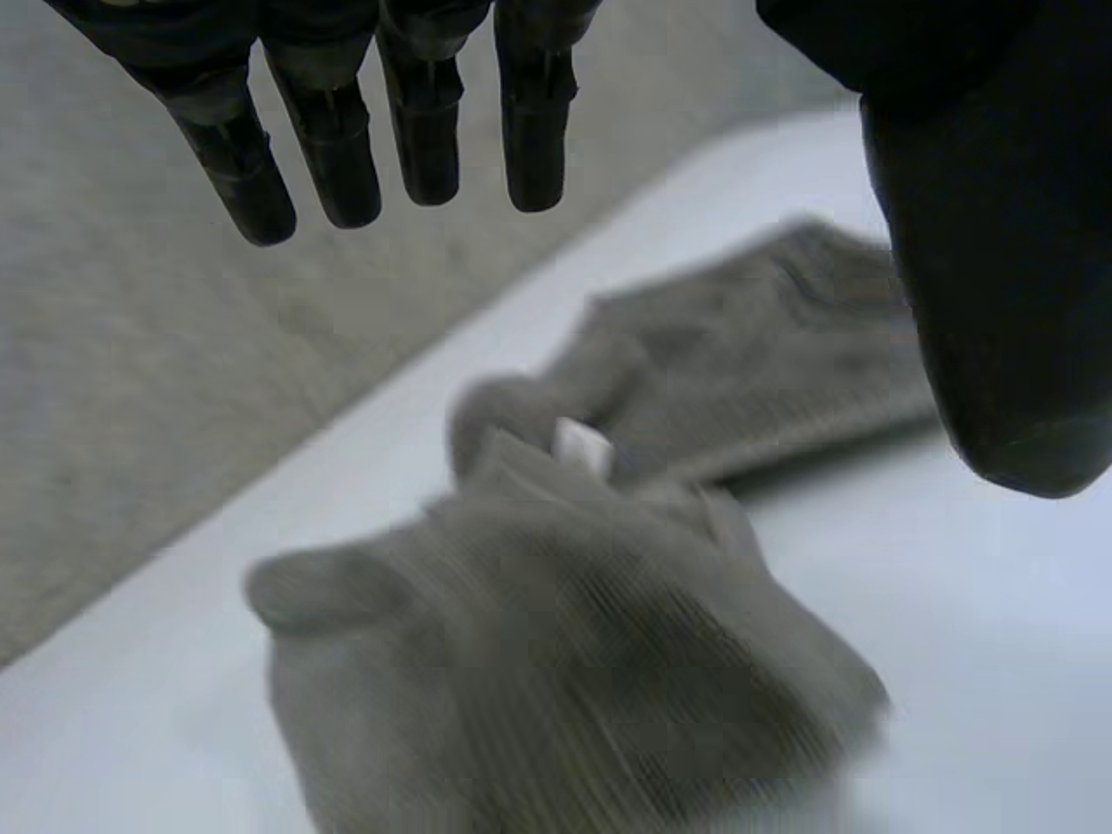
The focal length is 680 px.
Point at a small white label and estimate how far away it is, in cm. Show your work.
Location: (581, 447)
Edges: (576, 467), (592, 428)
Size in pixels = sqrt((592 - 576)^2 + (467 - 428)^2) = 42 px
Real size ≈ 2.0 cm
Depth = focal length * real size / size in pixels = 680 * 2.0 / 42 = 32.4 cm
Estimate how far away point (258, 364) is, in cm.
64.4
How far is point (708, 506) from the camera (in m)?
0.282
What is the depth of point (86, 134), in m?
0.540
